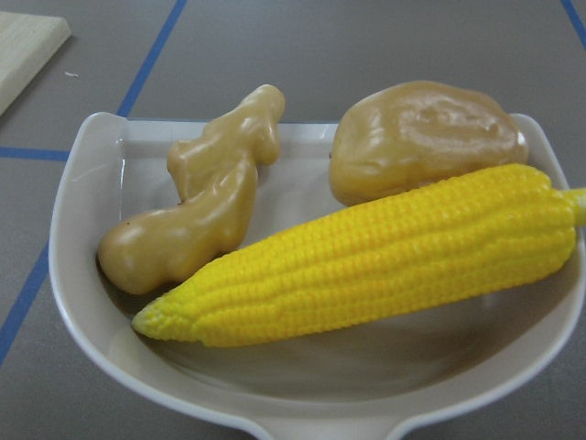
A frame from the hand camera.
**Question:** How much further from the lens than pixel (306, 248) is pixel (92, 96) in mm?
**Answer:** 182 mm.

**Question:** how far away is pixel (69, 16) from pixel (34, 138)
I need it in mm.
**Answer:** 176 mm.

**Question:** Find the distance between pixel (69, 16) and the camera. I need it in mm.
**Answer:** 420 mm.

